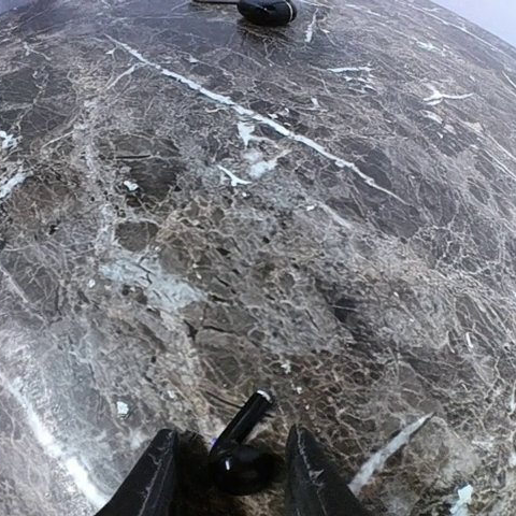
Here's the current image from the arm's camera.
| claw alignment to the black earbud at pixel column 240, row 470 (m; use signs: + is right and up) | 0.002, -0.003 |
